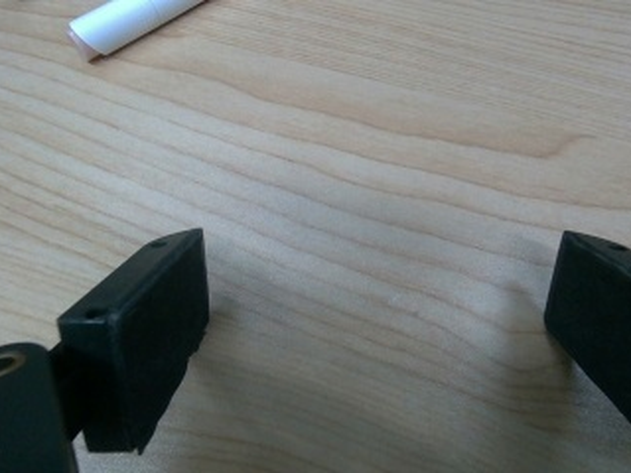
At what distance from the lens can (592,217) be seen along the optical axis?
4.44 inches

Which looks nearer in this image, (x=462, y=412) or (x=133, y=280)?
(x=133, y=280)

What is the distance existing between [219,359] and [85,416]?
0.038 meters

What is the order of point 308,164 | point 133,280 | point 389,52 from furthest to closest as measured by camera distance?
point 389,52
point 308,164
point 133,280

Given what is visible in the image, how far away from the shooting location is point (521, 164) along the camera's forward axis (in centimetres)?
12.1

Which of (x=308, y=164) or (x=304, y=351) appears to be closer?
(x=304, y=351)

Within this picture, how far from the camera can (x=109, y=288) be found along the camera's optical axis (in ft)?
0.220

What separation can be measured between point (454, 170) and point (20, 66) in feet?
0.479

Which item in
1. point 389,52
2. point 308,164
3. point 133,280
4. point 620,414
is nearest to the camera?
point 133,280

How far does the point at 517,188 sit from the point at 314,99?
66mm

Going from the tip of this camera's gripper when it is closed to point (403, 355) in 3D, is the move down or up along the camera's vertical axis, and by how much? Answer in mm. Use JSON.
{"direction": "down", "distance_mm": 21}

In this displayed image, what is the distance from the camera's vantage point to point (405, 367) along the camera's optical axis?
0.098 meters

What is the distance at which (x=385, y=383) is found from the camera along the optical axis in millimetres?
96

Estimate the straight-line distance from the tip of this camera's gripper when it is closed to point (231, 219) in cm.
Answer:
3.8

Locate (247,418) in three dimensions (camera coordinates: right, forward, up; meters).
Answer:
(-0.015, 0.094, -0.040)

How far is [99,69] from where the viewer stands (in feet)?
0.474

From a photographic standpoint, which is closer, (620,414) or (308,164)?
(620,414)

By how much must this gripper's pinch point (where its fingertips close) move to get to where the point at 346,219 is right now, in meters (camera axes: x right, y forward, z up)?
(-0.006, 0.003, 0.011)

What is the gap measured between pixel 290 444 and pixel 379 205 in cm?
6.2

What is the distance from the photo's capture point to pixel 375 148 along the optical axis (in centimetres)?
12.5

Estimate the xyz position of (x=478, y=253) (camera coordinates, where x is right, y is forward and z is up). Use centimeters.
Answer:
(4.2, 10.9, -0.4)

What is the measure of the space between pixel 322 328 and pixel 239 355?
0.066 ft

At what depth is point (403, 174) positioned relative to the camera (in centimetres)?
12.0

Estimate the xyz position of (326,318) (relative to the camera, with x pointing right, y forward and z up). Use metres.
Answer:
(0.003, 0.103, -0.020)

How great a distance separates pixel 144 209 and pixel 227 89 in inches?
1.88

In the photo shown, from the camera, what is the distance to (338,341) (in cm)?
10.1

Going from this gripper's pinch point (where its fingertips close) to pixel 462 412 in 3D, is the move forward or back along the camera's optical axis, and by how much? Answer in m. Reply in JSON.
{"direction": "back", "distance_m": 0.019}
